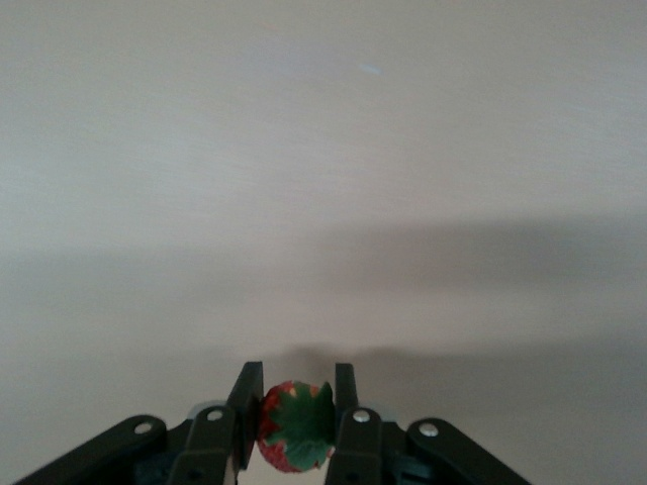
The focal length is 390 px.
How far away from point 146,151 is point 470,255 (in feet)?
0.520

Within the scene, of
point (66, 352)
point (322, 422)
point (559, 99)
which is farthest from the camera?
point (66, 352)

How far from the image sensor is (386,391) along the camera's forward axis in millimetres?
183

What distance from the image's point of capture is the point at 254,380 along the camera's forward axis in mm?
143

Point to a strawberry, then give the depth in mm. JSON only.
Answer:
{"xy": [293, 425], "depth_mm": 134}

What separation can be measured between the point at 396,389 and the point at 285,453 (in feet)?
0.222

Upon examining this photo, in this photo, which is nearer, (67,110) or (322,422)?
(322,422)

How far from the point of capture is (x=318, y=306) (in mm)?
183

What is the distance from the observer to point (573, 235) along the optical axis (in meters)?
0.164

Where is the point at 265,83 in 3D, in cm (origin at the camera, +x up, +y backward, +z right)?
(7.2, -17.5, -2.7)

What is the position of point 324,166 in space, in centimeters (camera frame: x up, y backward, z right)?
(3.5, -17.5, -0.1)

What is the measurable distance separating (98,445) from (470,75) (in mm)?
183

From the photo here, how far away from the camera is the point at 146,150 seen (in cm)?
18.7

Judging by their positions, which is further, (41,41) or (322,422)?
(41,41)

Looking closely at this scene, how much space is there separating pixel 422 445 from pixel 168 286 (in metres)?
0.141

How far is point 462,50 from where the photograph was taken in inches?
6.37

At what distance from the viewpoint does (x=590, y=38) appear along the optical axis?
154 mm

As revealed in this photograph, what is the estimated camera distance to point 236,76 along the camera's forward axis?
177mm
